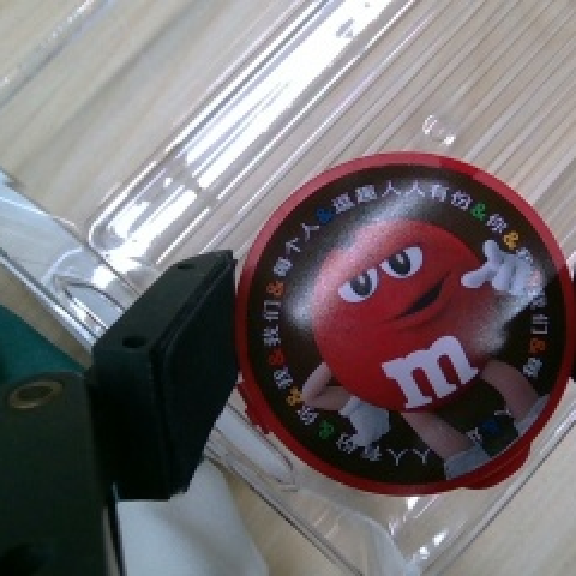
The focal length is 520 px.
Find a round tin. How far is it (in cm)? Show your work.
Pixel: (406, 303)
Opposite edges: (405, 154), (405, 493)
Size in pixels = 493 - 154 = 339 px
True size ≈ 6.1 cm
Depth = focal length * true size / size in pixels = 520 * 6.1 / 339 = 9.4 cm
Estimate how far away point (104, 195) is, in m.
0.20
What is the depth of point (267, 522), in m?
0.19
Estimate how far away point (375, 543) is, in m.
0.19
